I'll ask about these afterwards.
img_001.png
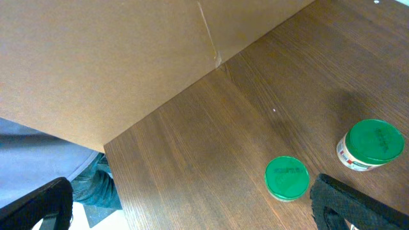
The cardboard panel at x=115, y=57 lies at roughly 15.3 inches from the camera.
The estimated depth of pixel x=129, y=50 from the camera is 15.4 inches.
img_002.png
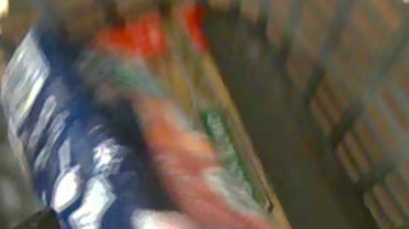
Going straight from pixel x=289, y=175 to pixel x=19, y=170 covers 7.3 inches.
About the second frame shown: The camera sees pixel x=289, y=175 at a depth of 13.5 inches.
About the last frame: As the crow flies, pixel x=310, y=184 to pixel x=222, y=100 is 3.4 inches.
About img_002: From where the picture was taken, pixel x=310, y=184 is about 13.4 inches away.
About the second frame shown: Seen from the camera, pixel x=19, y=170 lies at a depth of 14.5 inches.
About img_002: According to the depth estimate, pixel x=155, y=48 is 14.5 inches from the camera.
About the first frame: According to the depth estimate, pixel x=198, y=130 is 19.7 inches from the camera.
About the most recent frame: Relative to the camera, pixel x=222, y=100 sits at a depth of 14.1 inches.
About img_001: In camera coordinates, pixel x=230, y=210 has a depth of 15.9 inches.
